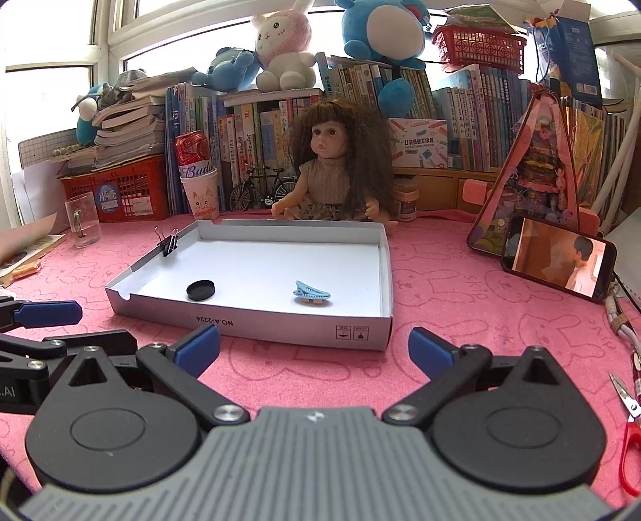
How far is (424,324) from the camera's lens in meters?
0.267

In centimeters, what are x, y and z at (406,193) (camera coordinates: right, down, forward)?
(15.7, -10.8, 50.5)

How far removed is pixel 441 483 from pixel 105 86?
95.0cm

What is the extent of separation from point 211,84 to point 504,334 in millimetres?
707

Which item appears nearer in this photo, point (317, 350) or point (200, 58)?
point (317, 350)

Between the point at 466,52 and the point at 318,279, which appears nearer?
the point at 318,279

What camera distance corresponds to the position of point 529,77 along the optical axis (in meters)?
0.469

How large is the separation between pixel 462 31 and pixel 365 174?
0.406 metres

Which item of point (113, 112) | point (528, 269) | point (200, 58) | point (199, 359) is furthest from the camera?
point (200, 58)

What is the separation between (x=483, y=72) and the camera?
0.459 meters

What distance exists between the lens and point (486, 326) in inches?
9.99

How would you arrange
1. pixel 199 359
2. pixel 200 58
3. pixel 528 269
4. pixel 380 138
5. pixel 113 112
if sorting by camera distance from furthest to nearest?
1. pixel 200 58
2. pixel 113 112
3. pixel 380 138
4. pixel 528 269
5. pixel 199 359

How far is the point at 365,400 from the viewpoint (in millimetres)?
194

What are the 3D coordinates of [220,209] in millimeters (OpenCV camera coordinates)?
(-217, -102, 644)

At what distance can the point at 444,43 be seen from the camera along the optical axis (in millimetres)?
475

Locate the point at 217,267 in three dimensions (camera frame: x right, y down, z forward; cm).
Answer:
(-13.3, 1.6, 38.6)

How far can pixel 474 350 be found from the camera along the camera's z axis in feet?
0.267

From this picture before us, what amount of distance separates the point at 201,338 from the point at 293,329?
0.453 ft

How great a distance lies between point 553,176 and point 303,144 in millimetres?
407

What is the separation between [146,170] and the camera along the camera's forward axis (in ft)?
1.885

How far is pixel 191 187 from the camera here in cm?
53.8

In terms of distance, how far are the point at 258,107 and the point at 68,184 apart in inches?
23.11

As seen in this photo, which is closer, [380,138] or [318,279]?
[318,279]
